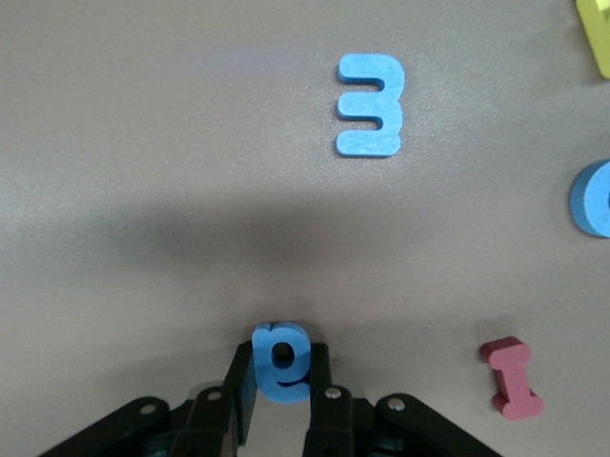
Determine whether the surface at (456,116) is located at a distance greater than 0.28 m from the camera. No
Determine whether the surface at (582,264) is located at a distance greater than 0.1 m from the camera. Yes
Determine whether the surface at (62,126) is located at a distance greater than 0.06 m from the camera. Yes
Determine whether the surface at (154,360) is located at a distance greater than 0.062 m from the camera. Yes
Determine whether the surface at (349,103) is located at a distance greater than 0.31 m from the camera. No
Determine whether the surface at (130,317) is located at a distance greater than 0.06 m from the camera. Yes
